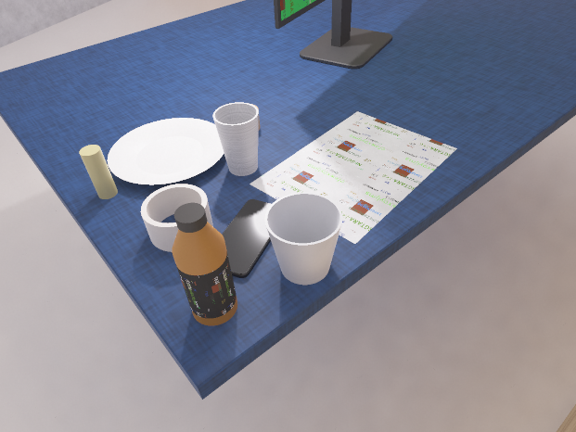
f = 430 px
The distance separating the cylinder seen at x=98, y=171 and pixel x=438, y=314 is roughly 103.5 centimetres.
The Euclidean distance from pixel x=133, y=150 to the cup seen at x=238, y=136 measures 23.5 centimetres.
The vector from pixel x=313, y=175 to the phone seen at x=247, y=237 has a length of 17.7 centimetres.
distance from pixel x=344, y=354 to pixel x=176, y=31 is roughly 103.2 centimetres
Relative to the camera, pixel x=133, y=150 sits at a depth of 77.8 centimetres.
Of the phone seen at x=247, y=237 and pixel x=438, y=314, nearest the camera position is the phone seen at x=247, y=237.
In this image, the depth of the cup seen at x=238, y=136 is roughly 66.0 centimetres.
